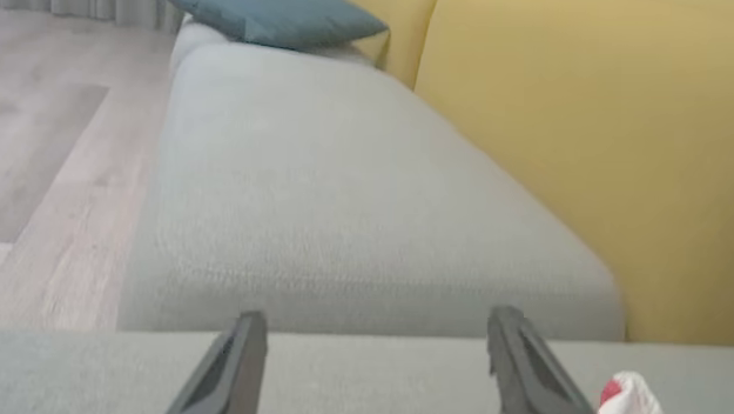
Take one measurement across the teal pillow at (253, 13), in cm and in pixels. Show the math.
Actual size: about 50.9 cm
Opposite edges: (187, 13), (369, 13)
Size in the image = 369 - 187 = 182 px
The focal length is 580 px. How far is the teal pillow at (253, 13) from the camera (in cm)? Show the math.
Depth = focal length * actual size / size in the image = 580 * 50.9 / 182 = 162.2 cm
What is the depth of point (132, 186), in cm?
142.0
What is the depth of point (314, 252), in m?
0.57
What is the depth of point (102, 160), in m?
1.52
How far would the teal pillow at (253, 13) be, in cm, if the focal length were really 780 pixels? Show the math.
Depth = focal length * actual size / size in the image = 780 * 50.9 / 182 = 218.1 cm
